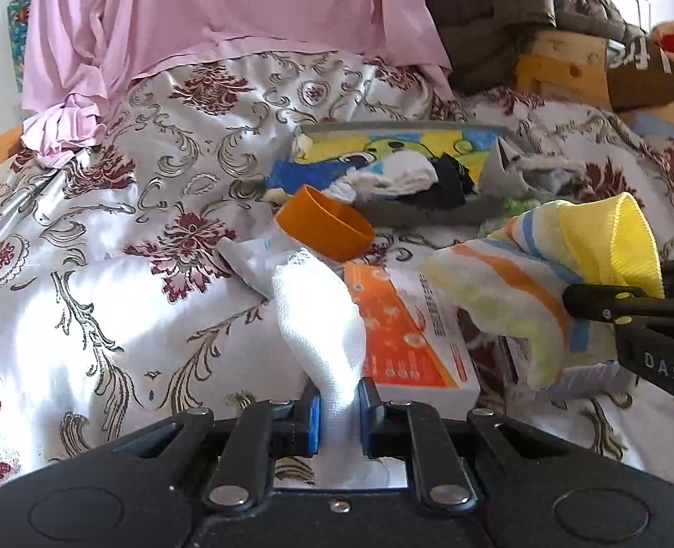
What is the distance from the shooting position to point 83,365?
21.7 centimetres

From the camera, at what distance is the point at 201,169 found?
51.6 centimetres

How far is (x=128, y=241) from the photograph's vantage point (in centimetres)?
36.6

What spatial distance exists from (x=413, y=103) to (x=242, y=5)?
587 millimetres

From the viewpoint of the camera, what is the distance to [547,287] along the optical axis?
0.578 ft

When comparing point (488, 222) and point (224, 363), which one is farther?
point (488, 222)

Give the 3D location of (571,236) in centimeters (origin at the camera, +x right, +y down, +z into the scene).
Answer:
(11.9, -2.1, 16.5)

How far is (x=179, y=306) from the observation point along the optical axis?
290mm

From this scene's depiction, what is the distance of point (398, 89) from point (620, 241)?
2.056 feet

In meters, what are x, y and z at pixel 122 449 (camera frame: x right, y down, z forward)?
(-0.048, 0.038, 0.067)

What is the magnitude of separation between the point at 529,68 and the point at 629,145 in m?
0.374

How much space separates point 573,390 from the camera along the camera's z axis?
0.216m

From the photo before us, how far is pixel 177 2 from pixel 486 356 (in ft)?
3.523

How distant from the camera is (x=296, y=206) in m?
0.319

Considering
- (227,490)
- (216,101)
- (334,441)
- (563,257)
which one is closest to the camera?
(227,490)

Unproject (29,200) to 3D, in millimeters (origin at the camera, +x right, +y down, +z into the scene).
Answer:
(-400, -103, 362)

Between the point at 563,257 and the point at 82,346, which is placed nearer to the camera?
the point at 563,257

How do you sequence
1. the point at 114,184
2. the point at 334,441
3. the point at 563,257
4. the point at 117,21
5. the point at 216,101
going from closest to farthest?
1. the point at 334,441
2. the point at 563,257
3. the point at 114,184
4. the point at 216,101
5. the point at 117,21

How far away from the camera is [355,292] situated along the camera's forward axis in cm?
25.6

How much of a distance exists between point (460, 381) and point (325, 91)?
600 mm

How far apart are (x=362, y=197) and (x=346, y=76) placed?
0.404 m

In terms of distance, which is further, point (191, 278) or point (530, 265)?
point (191, 278)

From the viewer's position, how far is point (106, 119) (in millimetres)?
647
